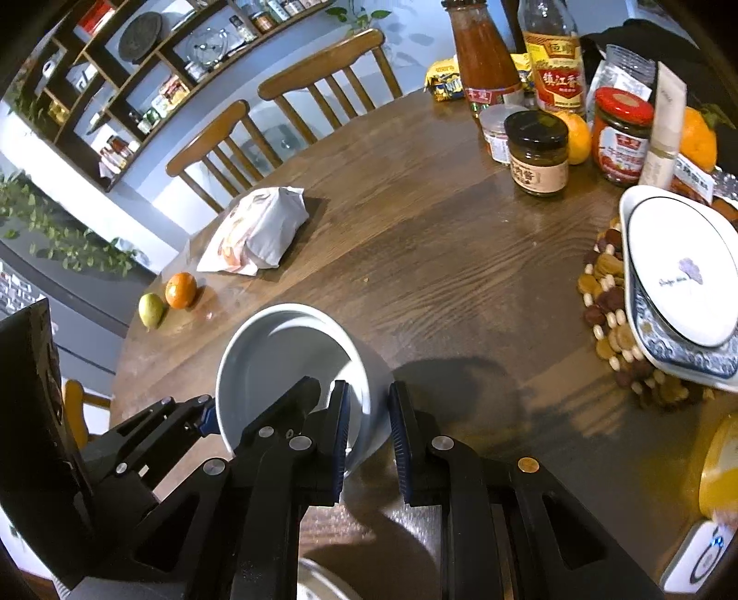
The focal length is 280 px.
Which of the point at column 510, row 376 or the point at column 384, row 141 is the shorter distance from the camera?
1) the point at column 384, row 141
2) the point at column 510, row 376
2
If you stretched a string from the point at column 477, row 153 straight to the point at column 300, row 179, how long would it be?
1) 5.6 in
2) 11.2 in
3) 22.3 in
2
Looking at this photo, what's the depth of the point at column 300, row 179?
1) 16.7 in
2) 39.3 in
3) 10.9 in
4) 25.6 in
1
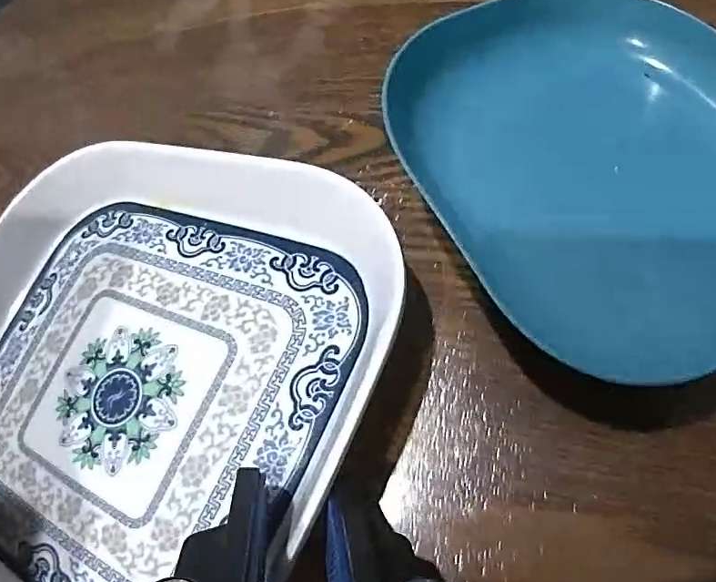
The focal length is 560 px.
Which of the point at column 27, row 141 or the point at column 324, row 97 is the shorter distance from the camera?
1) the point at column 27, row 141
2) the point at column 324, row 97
2
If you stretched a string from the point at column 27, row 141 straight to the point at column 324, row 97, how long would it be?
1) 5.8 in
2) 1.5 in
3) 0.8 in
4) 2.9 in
1
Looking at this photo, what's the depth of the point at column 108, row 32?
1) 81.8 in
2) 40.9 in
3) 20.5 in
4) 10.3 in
4
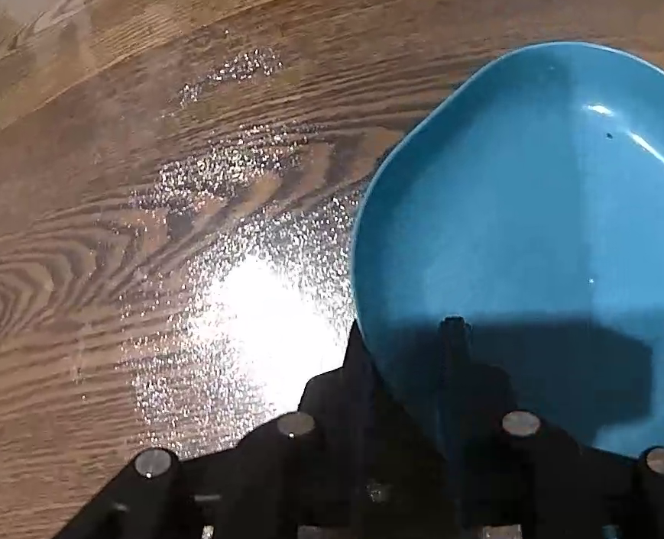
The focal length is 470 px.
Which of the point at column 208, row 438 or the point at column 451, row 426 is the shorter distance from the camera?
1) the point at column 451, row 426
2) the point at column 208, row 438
1
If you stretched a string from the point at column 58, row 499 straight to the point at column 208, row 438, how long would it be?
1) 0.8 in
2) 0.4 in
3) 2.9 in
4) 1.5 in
3
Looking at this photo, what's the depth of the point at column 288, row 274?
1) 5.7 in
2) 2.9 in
1
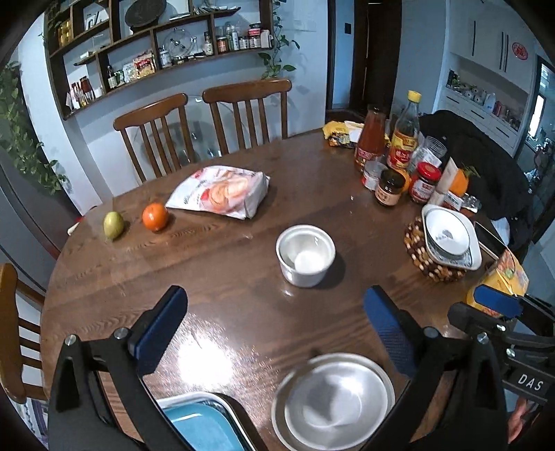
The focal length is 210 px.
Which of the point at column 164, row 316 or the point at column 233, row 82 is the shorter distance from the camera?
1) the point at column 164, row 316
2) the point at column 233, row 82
1
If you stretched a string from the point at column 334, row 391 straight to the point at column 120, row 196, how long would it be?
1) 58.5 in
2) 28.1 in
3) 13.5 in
2
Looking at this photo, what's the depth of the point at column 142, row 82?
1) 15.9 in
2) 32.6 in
2
